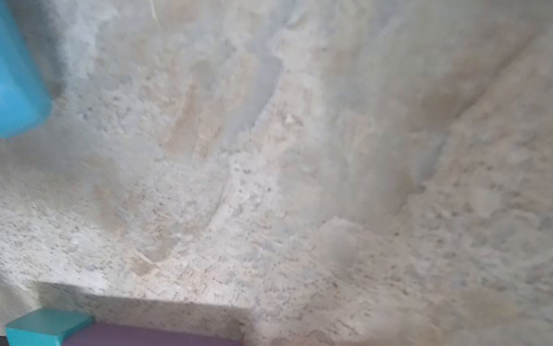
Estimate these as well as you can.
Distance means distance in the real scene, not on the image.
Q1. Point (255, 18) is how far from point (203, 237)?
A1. 5.1 cm

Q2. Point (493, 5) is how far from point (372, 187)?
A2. 3.6 cm

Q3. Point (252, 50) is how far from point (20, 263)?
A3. 12.0 cm

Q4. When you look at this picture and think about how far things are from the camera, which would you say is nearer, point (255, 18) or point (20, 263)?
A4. point (255, 18)

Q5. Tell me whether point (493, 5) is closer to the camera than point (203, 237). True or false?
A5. true

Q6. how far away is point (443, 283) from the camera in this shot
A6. 8.5 cm

